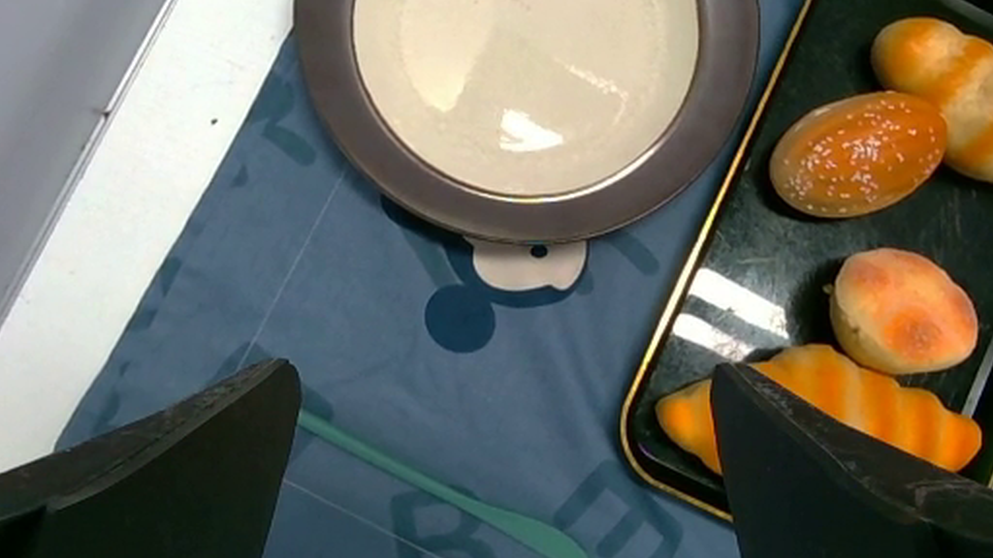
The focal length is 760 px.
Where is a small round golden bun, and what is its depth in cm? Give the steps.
Position in the image: (904, 310)
Edges: (830, 318), (973, 304)
Size in pixels = √((973 - 830)² + (318 - 304)²) = 144 px
Real size ≈ 6.4 cm
Depth = focal length × real size / size in pixels = 760 × 6.4 / 144 = 33.8 cm
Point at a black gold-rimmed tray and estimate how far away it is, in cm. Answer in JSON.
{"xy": [747, 278], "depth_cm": 38.7}
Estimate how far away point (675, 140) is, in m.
0.37
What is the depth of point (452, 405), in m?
0.37
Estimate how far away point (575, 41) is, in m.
0.38
